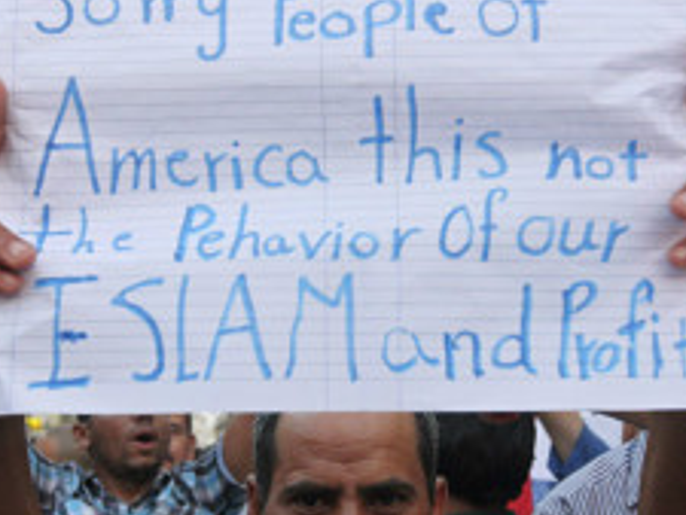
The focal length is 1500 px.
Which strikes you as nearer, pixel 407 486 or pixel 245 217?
pixel 245 217

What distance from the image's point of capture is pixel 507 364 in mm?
1578

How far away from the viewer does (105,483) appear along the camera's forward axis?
14.3 feet

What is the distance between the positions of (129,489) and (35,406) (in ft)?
9.34

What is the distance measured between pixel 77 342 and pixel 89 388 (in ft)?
0.17

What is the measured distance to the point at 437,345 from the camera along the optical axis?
5.21ft

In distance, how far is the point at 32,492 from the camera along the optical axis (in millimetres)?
1756

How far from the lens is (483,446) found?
10.9 ft

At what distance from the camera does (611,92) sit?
163cm

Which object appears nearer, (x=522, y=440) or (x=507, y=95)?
(x=507, y=95)

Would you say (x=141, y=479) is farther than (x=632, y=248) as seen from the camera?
Yes

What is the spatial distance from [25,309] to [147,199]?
176mm

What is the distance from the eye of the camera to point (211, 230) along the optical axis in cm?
161

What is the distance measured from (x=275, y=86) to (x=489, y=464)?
1.87 metres

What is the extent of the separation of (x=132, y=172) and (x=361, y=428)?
0.61 m

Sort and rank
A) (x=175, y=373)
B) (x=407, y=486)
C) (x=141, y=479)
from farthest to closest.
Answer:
(x=141, y=479) → (x=407, y=486) → (x=175, y=373)

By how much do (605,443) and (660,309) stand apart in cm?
282

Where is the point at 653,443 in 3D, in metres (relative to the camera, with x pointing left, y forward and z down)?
(-0.38, 1.82, 0.23)

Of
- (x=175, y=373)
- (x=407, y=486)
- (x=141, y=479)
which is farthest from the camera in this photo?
(x=141, y=479)

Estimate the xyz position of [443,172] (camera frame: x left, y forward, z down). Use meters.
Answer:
(-0.11, 1.64, -0.09)

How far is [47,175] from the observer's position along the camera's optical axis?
5.35ft

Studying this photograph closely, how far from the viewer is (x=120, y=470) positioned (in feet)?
14.1

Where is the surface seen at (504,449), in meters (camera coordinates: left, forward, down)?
(-0.36, 3.34, 0.43)
